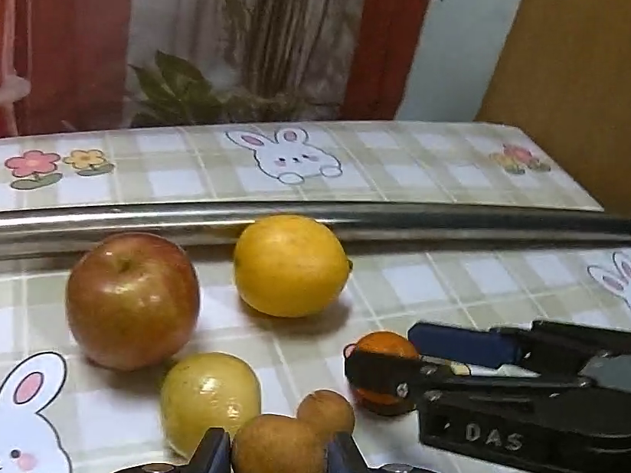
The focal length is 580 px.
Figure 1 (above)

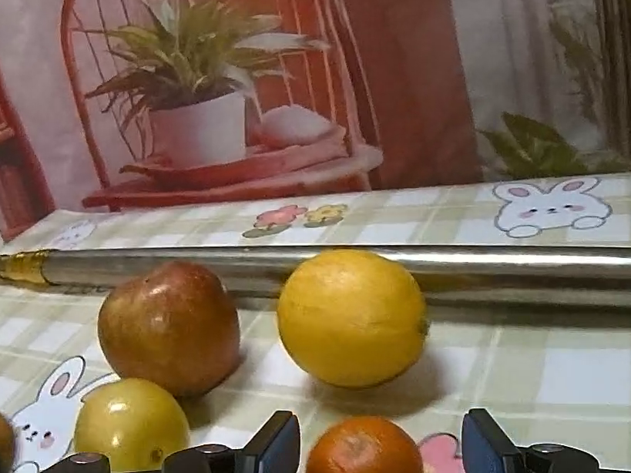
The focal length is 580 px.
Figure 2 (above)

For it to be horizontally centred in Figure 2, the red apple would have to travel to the right.
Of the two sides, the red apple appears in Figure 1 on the left.
